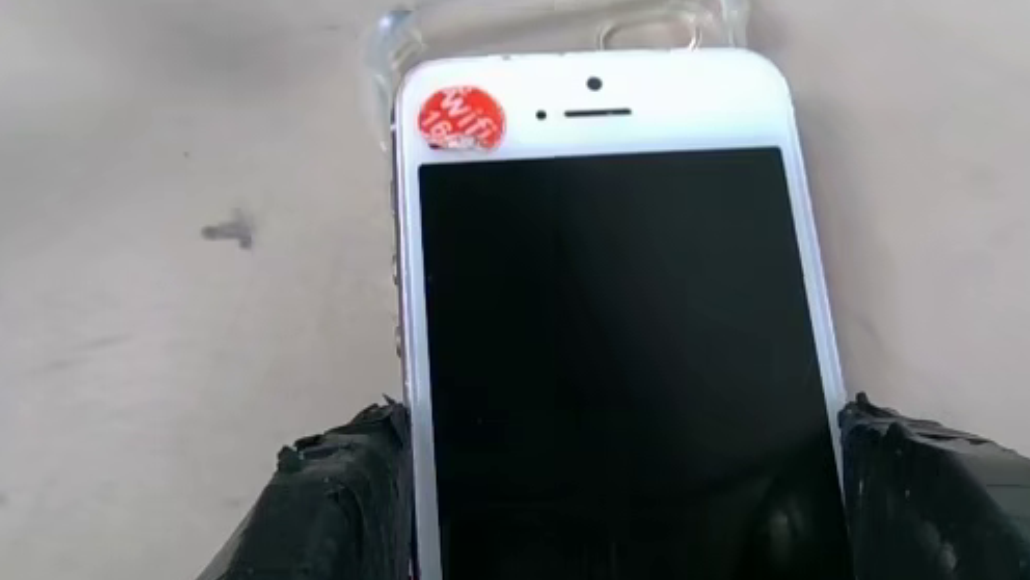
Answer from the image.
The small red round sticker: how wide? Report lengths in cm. 1.2 cm.
